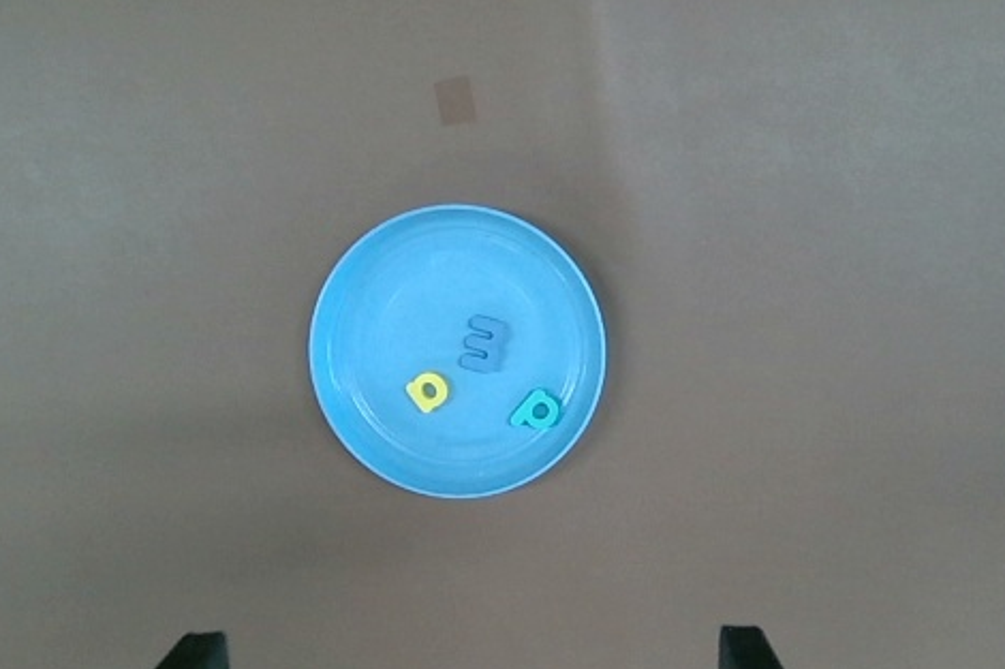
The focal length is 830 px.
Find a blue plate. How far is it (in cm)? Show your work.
Position in the image: (454, 328)
Edge pixels: (311, 351), (604, 351)
Apparent size = 604 - 311 = 293 px
Actual size: about 19.6 cm
Distance from the camera = focal length * actual size / apparent size = 830 * 19.6 / 293 = 55.5 cm
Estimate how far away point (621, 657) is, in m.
0.599
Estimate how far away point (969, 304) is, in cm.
56.4
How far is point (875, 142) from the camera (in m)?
0.553
